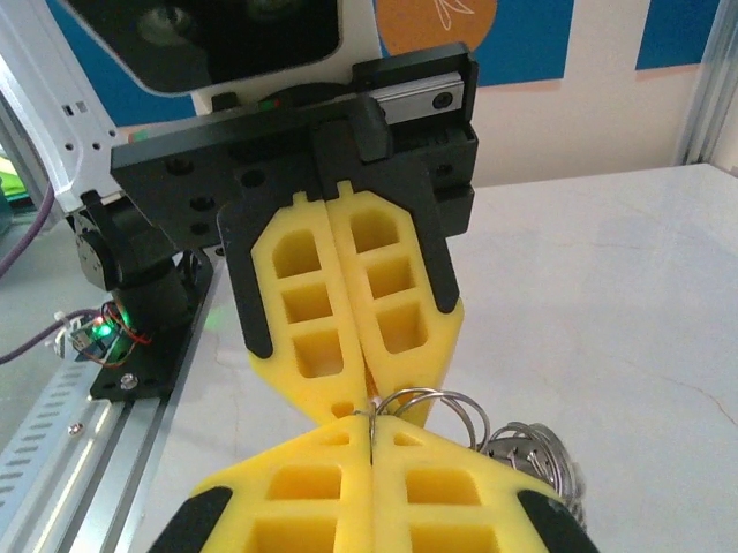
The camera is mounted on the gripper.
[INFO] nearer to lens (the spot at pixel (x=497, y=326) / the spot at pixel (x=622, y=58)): The spot at pixel (x=497, y=326)
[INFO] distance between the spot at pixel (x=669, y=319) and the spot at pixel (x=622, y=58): 0.44 m
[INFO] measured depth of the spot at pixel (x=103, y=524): 0.29 m
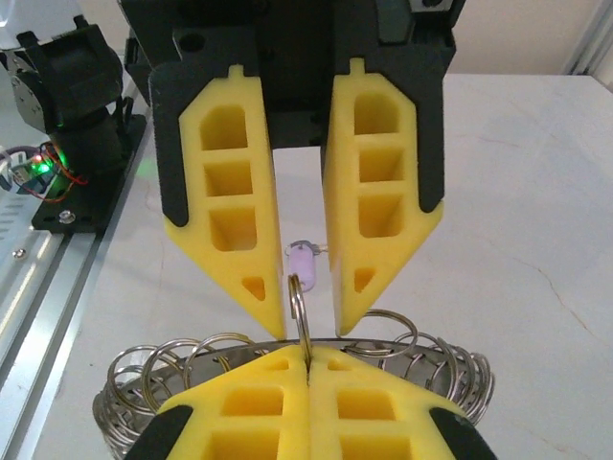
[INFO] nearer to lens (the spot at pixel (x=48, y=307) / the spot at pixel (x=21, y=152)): The spot at pixel (x=48, y=307)
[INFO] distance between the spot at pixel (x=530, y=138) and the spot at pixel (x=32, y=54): 0.56 m
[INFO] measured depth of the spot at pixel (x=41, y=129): 0.35 m
